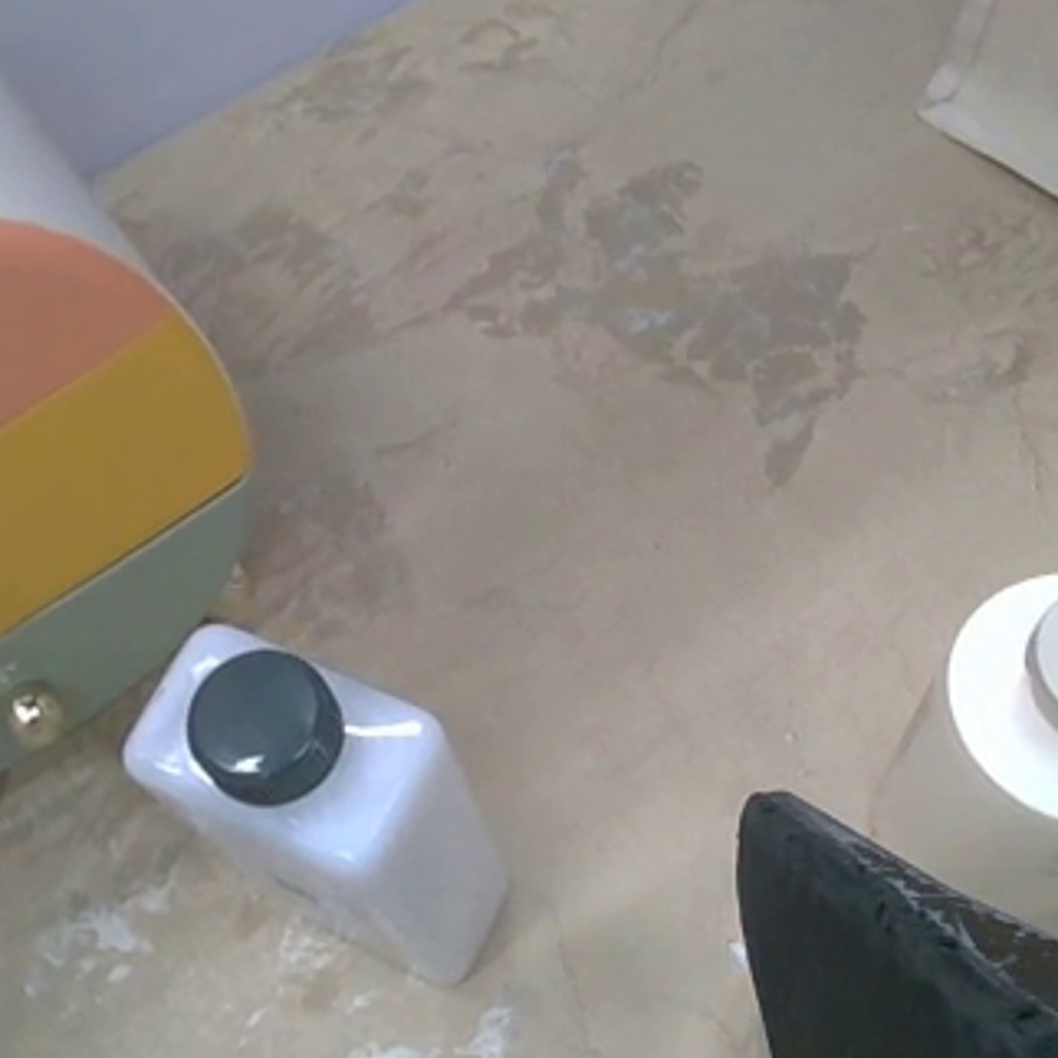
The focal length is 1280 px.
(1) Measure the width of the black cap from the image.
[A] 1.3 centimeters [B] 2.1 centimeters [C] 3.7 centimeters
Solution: [C]
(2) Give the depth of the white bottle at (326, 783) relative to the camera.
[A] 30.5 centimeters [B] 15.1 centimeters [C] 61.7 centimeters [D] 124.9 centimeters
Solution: [A]
